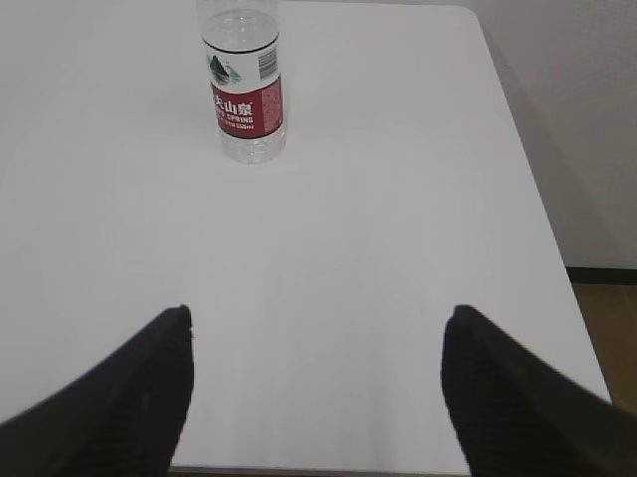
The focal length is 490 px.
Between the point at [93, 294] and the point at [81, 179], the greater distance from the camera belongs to the point at [81, 179].
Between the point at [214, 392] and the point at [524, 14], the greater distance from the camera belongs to the point at [524, 14].
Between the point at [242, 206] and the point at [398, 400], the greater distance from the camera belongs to the point at [242, 206].
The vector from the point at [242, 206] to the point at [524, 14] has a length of 50.6 centimeters.
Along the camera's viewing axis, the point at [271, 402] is 33.7 centimeters out.
